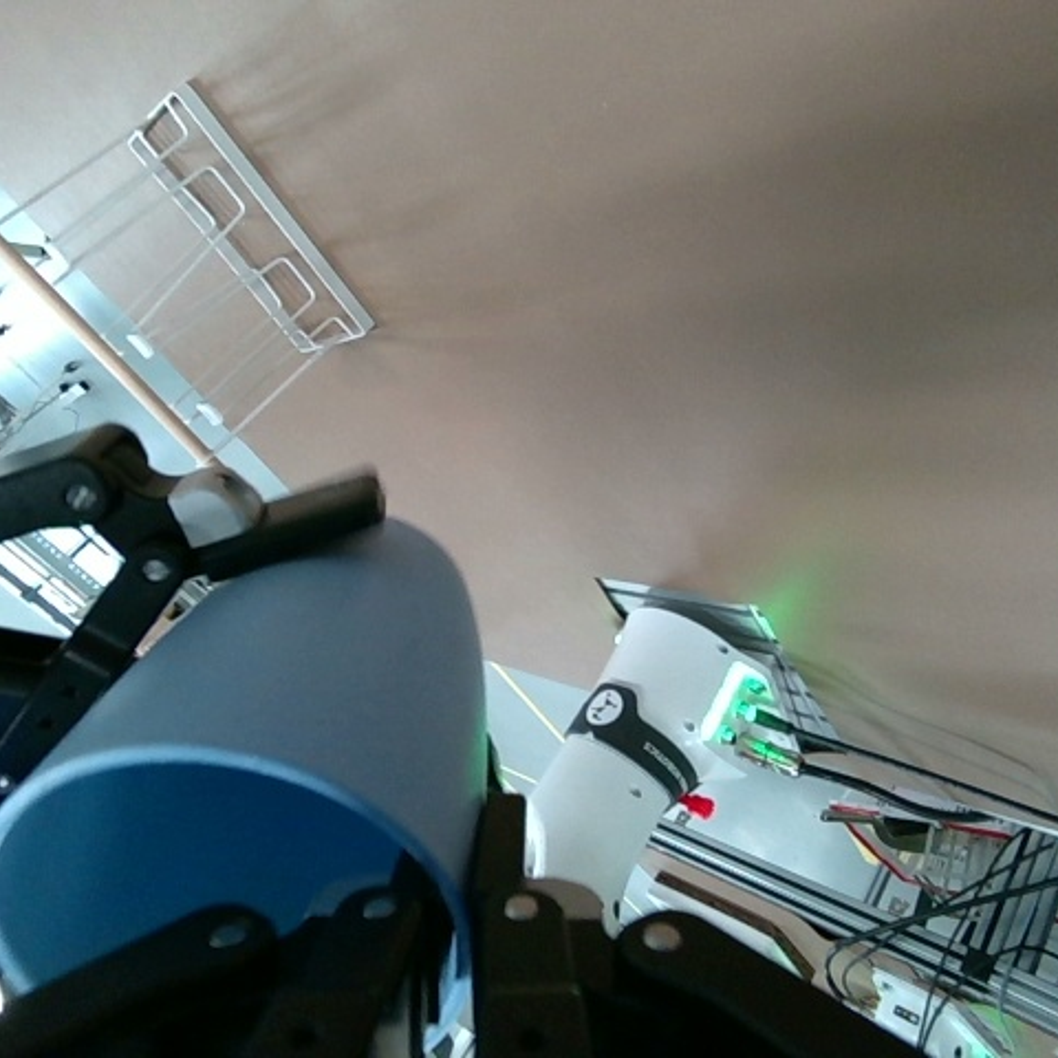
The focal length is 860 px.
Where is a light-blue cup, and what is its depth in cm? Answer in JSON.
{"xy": [294, 743], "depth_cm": 12.3}
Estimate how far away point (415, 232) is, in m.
0.60
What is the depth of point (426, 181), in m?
0.56
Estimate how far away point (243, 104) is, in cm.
60.7
